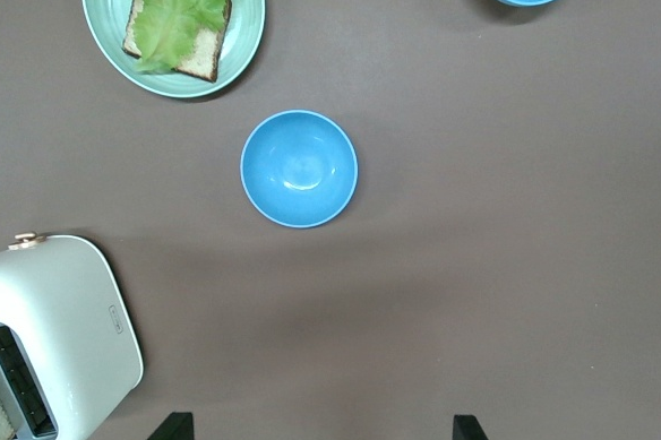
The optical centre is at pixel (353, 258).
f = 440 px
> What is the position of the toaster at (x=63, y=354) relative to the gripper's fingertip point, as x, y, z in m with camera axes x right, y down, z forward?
(-0.297, 0.040, 0.298)
